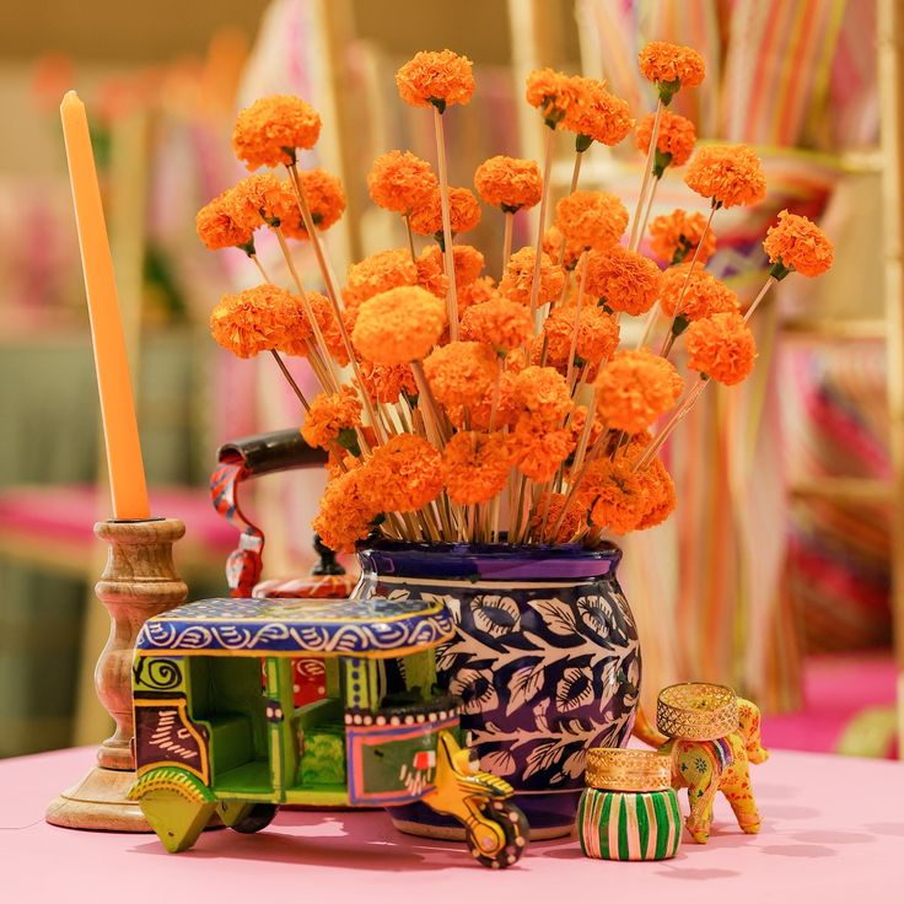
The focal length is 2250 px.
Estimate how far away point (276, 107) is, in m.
1.185
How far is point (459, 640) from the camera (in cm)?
122.8
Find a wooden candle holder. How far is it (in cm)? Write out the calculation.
Pixel: (129, 609)
Edges: (95, 828), (149, 518)
Span in pixels = √((149 - 95)² + (828 - 518)²) = 315 px
Actual span ≈ 18.2 cm
Distance = focal length × actual span / span in pixels = 2250 × 18.2 / 315 = 130.0 cm
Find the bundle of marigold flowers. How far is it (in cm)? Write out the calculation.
Pixel: (511, 332)
Edges: (226, 346), (830, 263)
Span in pixels = √((830 - 226)² + (346 - 263)²) = 610 px
Actual span ≈ 33.8 cm
Distance = focal length × actual span / span in pixels = 2250 × 33.8 / 610 = 124.7 cm
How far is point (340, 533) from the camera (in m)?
1.269
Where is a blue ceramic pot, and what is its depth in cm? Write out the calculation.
Pixel: (525, 661)
Edges: (478, 545), (574, 823)
Span in pixels = √((574 - 478)² + (823 - 545)²) = 294 px
Actual span ≈ 16.1 cm
Distance = focal length × actual span / span in pixels = 2250 × 16.1 / 294 = 123.2 cm
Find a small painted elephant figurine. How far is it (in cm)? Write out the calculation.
Pixel: (720, 773)
Edges: (697, 841), (746, 700)
Span in pixels = √((746 - 697)² + (841 - 700)²) = 149 px
Actual span ≈ 8.3 cm
Distance = focal length × actual span / span in pixels = 2250 × 8.3 / 149 = 125.3 cm
